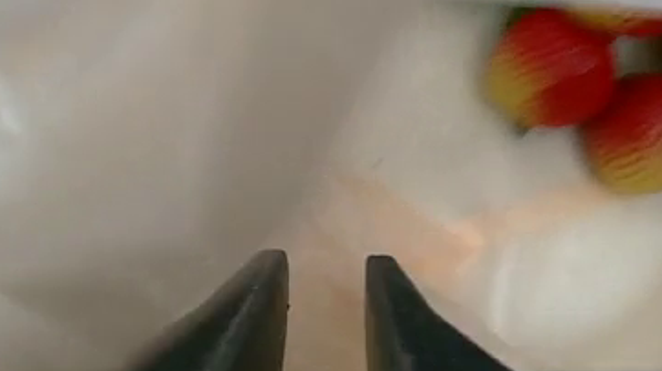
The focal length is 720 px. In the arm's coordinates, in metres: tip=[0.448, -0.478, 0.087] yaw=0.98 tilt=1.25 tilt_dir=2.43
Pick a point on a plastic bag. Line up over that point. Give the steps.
Plastic bag: pixel (127, 94)
Spot straight below the gripper: (280, 300)
Offset right in the picture: about -0.044 m
Offset up in the picture: about 0.049 m
Picture right, in the arm's axes = (cos(yaw), sin(yaw)) = (cos(0.98), sin(0.98)) = (0.557, 0.830)
Picture up, in the arm's axes = (-sin(yaw), cos(yaw)) = (-0.830, 0.557)
Move = offset right * picture right + offset up * picture up = -0.044 * (0.557, 0.830) + 0.049 * (-0.830, 0.557) = (-0.065, -0.009) m
Target = tip + move = (0.448, -0.478) + (-0.065, -0.009) = (0.383, -0.487) m
Length of the move = sqrt((-0.065)^2 + (-0.009)^2) = 0.066 m
Already lined up (within 0.02 m)? 0.066 >= 0.02, so no
